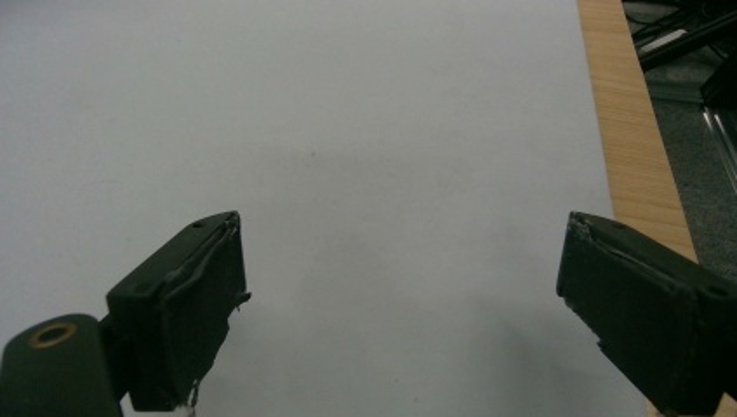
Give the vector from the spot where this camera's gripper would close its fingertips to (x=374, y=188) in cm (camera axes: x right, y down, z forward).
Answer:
(-0.6, -1.4, 3.7)

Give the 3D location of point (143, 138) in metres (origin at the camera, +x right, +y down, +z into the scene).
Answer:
(-0.100, -0.031, 0.167)

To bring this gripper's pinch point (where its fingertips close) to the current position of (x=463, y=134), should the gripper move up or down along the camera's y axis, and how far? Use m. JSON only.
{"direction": "up", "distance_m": 0.039}

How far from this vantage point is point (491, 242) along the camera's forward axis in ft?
0.446

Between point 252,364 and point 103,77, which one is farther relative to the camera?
point 103,77

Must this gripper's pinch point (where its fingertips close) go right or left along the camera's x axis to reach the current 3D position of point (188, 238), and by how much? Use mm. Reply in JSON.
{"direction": "left", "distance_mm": 46}

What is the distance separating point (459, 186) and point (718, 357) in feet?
0.317

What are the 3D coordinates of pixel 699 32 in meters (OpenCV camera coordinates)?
(0.809, -0.429, 0.917)

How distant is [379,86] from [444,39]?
5.2 cm

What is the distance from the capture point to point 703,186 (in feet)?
2.885

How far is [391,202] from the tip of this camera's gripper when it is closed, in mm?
35

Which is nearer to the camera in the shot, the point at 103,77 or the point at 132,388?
the point at 132,388

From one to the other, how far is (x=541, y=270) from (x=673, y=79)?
1317 millimetres

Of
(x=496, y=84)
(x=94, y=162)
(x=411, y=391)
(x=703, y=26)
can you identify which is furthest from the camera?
(x=703, y=26)

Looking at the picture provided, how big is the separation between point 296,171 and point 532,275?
0.319ft

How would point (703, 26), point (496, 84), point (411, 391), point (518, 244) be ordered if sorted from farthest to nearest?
point (703, 26) > point (496, 84) > point (518, 244) > point (411, 391)

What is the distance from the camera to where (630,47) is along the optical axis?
0.226 metres

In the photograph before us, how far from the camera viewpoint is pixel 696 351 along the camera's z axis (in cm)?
6.1

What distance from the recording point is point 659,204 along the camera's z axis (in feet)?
0.529

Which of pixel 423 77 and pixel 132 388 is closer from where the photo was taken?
pixel 132 388

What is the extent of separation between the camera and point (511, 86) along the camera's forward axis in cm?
18.1

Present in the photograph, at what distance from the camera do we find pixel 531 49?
19.6 centimetres

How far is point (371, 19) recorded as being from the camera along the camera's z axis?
21.5cm

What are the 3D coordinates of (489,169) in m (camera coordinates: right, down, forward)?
(0.049, -0.016, 0.154)

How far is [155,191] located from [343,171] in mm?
75

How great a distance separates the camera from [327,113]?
17.3cm

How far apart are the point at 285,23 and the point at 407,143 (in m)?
0.114
